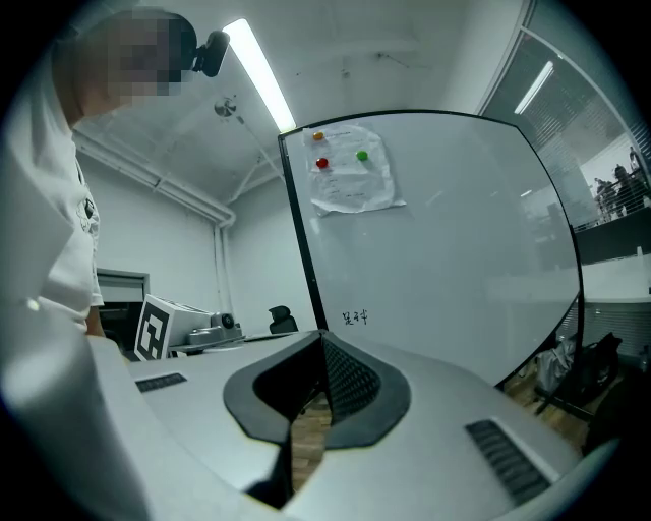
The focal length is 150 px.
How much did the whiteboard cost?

The photo can't tell that.

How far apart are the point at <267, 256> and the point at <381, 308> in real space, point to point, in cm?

Roughly 238.1 centimeters in a straight line.

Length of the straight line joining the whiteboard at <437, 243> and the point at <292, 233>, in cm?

About 229.7 centimeters.

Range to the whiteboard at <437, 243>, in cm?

The camera is 29.5 centimeters from the whiteboard at <437, 243>.

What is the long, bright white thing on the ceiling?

It is a ceiling light.

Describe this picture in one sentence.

A fisheye view of an indoor room shows a large whiteboard with a sheet of paper pinned to it, a person in a white top on the left, and dark gripper parts in the foreground.

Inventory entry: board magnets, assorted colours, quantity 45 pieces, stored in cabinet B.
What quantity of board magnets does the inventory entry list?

45 pieces

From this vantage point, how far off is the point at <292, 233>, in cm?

It's about 242.7 centimeters away.

